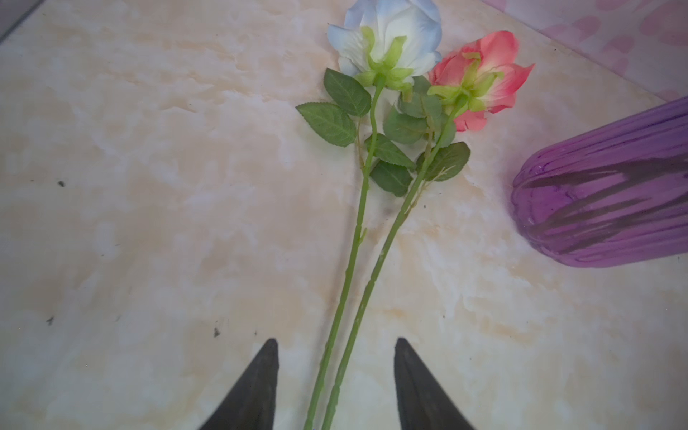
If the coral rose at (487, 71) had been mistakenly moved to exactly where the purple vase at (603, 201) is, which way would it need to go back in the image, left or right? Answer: left
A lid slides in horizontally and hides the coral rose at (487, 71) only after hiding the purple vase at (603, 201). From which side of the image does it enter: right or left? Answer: right
